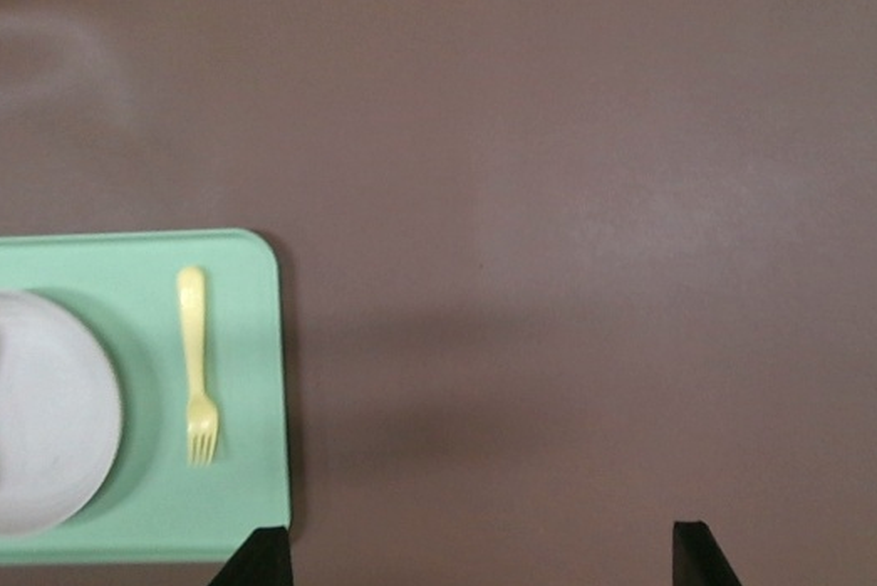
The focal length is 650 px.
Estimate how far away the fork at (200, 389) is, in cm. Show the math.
Real size ≈ 16.1 cm
Opposite edges: (192, 267), (205, 465)
Size in pixels = √((205 − 192)² + (465 − 267)²) = 198 px
Depth = focal length × real size ÷ size in pixels = 650 × 16.1 ÷ 198 = 52.9 cm
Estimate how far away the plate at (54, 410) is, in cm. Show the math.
Real size ≈ 18.2 cm
Opposite edges: (53, 304), (53, 526)
Size in pixels = 526 − 304 = 222 px
Depth = focal length × real size ÷ size in pixels = 650 × 18.2 ÷ 222 = 53.3 cm
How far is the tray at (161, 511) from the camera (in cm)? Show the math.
Real size ≈ 27.1 cm
Opposite edges: (132, 233), (138, 561)
Size in pixels = √((138 − 132)² + (561 − 233)²) = 328 px
Depth = focal length × real size ÷ size in pixels = 650 × 27.1 ÷ 328 = 53.7 cm
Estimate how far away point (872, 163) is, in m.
0.49
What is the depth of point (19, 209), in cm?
52.7
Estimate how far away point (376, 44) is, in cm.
50.7
